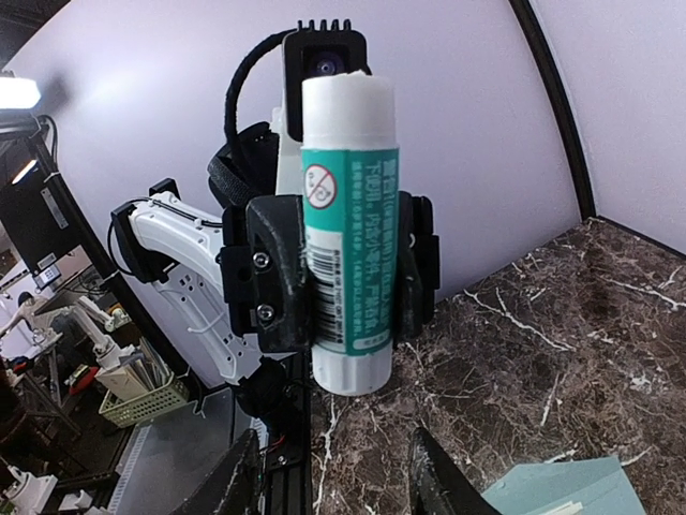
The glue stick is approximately 2.2 centimetres in width.
